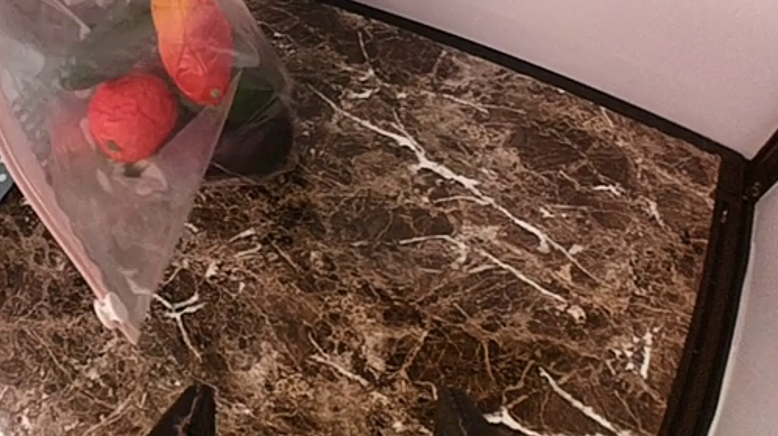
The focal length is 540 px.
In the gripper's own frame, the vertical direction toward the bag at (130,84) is down.
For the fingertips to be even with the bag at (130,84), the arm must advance 27.5 cm.
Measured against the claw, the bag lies left.
